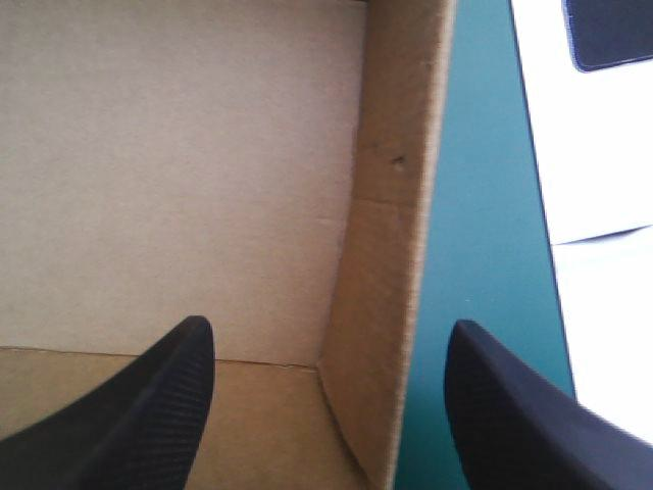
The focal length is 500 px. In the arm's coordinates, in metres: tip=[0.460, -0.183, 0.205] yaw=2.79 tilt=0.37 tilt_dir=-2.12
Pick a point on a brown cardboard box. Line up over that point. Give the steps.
Brown cardboard box: pixel (202, 163)
Where the gripper would land: (307, 284)
Offset right in the picture ≈ -0.052 m
Offset up in the picture ≈ 0.059 m
Picture right, in the arm's axes = (cos(yaw), sin(yaw)) = (cos(2.79), sin(2.79)) = (-0.939, 0.344)
Picture up, in the arm's axes = (-sin(yaw), cos(yaw)) = (-0.344, -0.939)
Move = offset right · picture right + offset up · picture up = -0.052 · (-0.939, 0.344) + 0.059 · (-0.344, -0.939) = (0.029, -0.073) m
Target = tip + move = (0.460, -0.183) + (0.029, -0.073) = (0.489, -0.256) m
Distance to move = √(0.029² + (-0.073)²) = 0.079 m
Lined up to begin with (within 0.02 m)? 0.079 ≥ 0.02, so no
